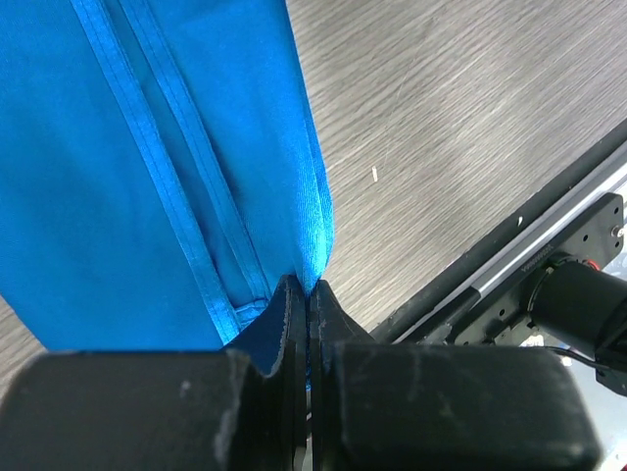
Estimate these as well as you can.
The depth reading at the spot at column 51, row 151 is 0.14 m.
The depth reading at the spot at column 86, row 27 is 0.14 m.
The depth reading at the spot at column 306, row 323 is 0.10 m.
